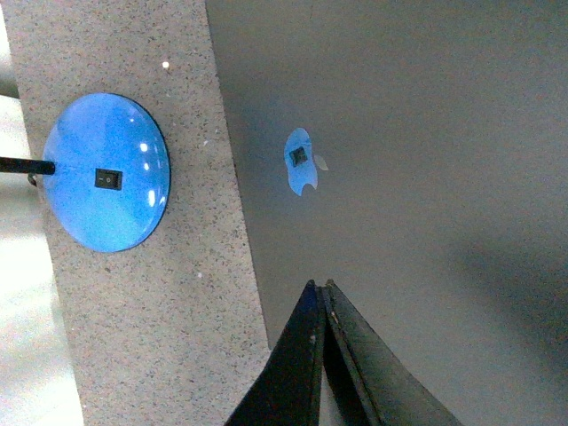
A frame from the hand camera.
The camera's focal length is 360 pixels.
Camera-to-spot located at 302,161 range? Around 25 cm
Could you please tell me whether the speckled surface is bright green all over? No, the speckled surface is a greyish-beige colour, not bright green.
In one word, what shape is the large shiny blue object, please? Round
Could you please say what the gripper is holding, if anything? Nothing that can be seen
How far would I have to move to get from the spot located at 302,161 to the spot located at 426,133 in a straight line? Around 8 cm
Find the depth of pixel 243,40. Around 26 cm
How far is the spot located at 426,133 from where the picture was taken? Around 22 cm
